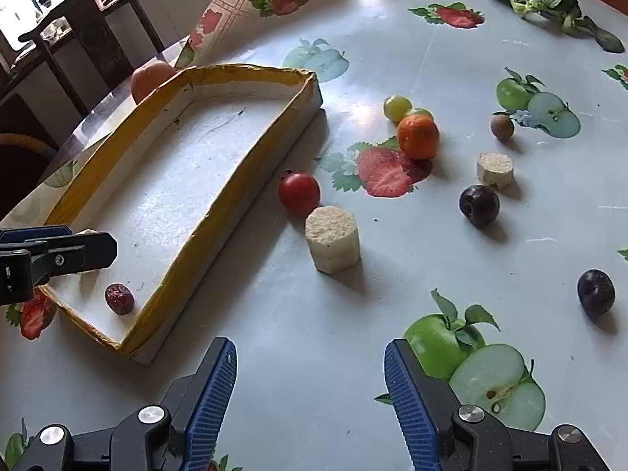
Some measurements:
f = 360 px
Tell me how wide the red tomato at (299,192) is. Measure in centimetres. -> 3.0
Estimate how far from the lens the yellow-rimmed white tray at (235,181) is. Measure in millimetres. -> 247
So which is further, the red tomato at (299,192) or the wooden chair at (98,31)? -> wooden chair
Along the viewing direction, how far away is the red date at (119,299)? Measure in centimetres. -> 23.4
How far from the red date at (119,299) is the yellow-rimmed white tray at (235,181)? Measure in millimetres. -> 123
